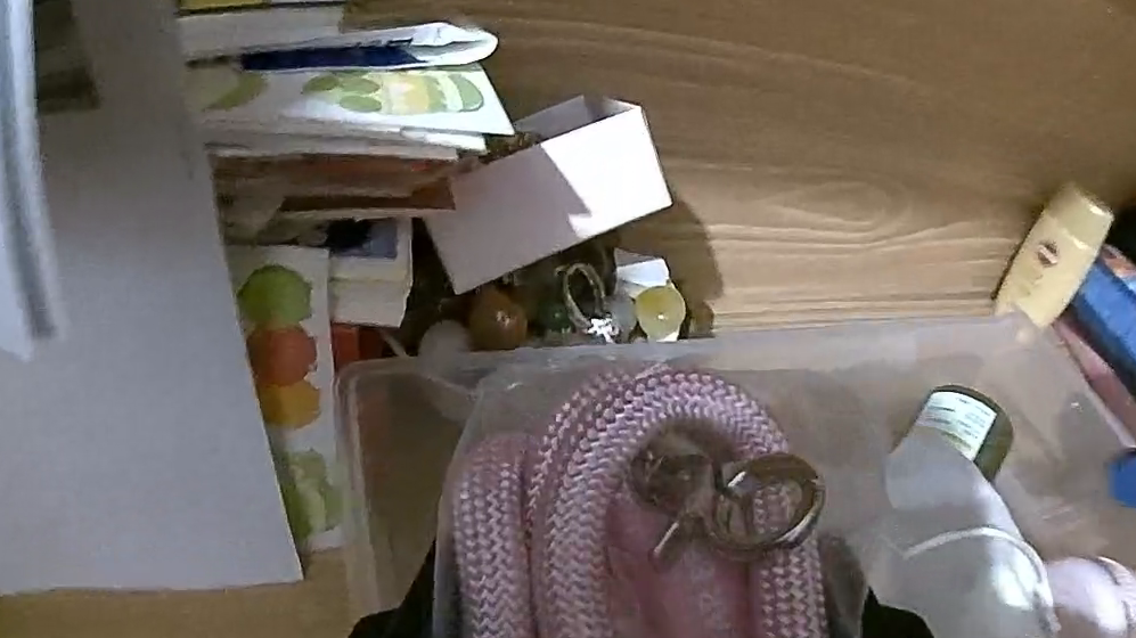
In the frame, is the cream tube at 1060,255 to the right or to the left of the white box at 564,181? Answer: right
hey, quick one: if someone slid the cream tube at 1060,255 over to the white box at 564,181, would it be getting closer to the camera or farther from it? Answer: closer
